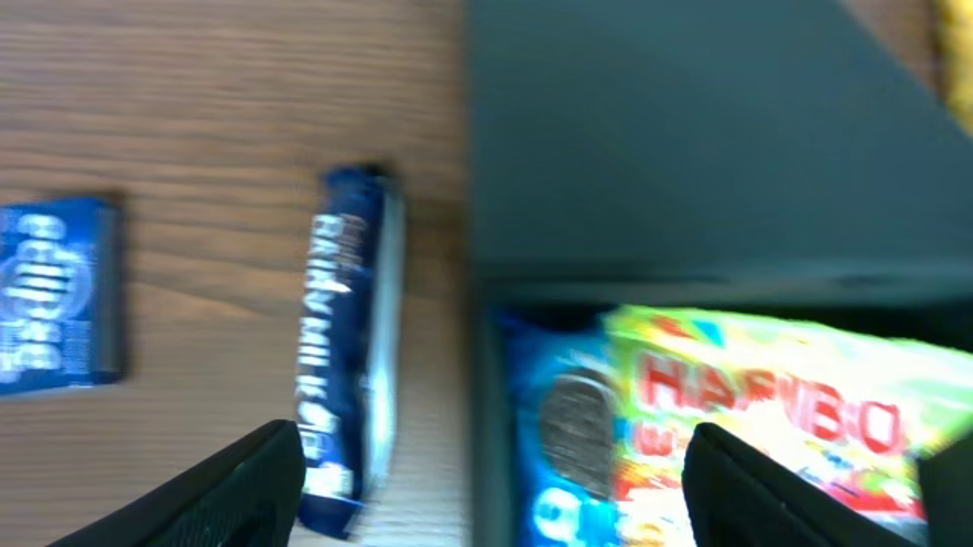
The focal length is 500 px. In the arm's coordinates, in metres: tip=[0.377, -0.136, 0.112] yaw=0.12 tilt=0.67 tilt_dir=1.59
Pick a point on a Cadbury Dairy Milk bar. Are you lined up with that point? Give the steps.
Cadbury Dairy Milk bar: at (353, 281)
Going straight down, the gripper lands at: (463, 408)
Offset right in the picture ≈ -0.045 m
Offset up in the picture ≈ 0.050 m
Picture right, in the arm's axes = (cos(yaw), sin(yaw)) = (cos(0.12), sin(0.12)) = (0.993, 0.120)
Picture up, in the arm's axes = (-sin(yaw), cos(yaw)) = (-0.120, 0.993)
Move = offset right × picture right + offset up × picture up = -0.045 × (0.993, 0.120) + 0.050 × (-0.120, 0.993) = (-0.051, 0.044) m
Goal = tip + move = (0.377, -0.136) + (-0.051, 0.044) = (0.326, -0.092) m
Length of the move = √((-0.051)² + 0.044²) = 0.067 m
Lined up (within 0.02 m)? 0.067 ≥ 0.02, so no
